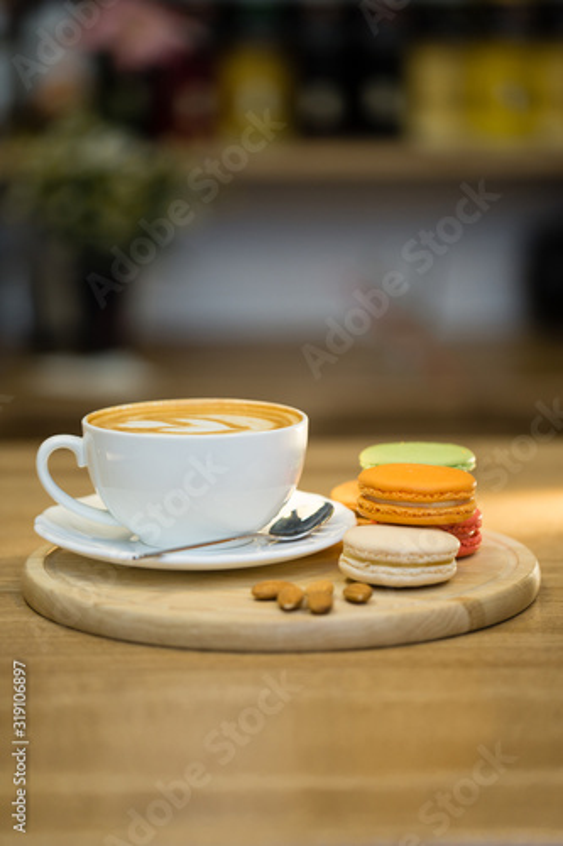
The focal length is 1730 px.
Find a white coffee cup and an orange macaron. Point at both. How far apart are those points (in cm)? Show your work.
White coffee cup: pixel (186, 467), depth ≈ 72.4 cm
Orange macaron: pixel (416, 494), depth ≈ 74.3 cm
Difference across the image ≈ 9.9 cm
Depth difference = 74.3 - 72.4 = 1.9 cm
Straight-line distance = √(difference across the image² + depth difference²) = √(9.9² + 1.9²) = 10.1 cm
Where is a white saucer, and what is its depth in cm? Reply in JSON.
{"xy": [195, 559], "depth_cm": 71.8}
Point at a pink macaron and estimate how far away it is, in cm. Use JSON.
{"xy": [467, 533], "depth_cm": 76.6}
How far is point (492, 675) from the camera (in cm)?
66.4
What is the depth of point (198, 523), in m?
0.736
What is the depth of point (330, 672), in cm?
66.5
